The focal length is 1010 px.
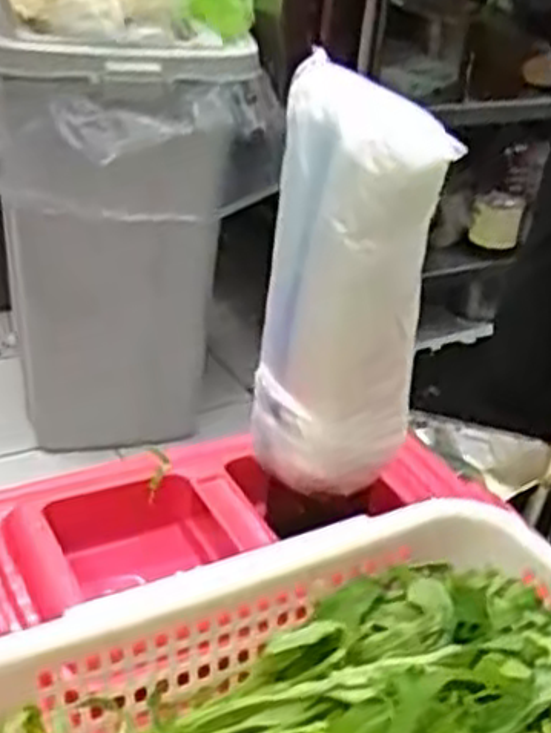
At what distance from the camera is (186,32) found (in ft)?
4.50

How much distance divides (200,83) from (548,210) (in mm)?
541

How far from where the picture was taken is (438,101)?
6.153 ft

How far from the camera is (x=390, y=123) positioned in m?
0.53

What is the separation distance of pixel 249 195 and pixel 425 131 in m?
0.95

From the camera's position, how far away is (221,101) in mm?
1440

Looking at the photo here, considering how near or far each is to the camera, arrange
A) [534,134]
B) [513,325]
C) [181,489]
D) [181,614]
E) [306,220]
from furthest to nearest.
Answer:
1. [534,134]
2. [513,325]
3. [181,489]
4. [306,220]
5. [181,614]

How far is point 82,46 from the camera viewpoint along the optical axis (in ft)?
4.35

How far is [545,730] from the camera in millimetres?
388

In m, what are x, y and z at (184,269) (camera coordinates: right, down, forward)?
(-0.137, -0.148, 1.559)

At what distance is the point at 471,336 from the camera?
7.149ft

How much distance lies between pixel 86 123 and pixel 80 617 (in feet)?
3.16

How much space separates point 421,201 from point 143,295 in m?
1.13

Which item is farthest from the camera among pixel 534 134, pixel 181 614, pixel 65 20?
pixel 534 134

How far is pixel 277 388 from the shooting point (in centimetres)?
61.2

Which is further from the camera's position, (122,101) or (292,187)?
(122,101)

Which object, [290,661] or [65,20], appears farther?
[65,20]

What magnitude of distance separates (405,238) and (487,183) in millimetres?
1532

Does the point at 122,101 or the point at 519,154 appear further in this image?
the point at 519,154

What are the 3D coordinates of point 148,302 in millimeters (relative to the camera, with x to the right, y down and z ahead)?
(-203, -101, 1643)

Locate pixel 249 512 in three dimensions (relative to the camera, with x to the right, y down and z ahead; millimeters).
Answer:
(-19, 106, 729)

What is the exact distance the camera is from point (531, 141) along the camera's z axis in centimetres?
196.4

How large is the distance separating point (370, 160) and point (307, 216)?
0.06m
